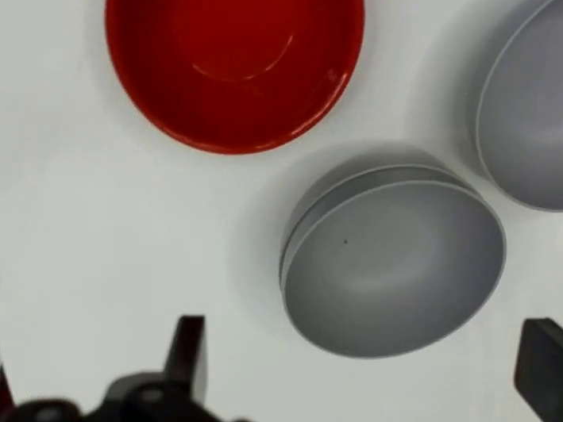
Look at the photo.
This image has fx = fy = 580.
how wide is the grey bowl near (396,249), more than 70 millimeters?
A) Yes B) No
A) Yes

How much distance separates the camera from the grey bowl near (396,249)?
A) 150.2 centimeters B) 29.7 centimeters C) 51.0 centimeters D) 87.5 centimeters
C) 51.0 centimeters

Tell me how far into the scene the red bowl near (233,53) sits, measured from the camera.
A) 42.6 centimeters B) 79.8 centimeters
A) 42.6 centimeters

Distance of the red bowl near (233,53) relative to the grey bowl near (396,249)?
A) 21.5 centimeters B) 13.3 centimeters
A) 21.5 centimeters

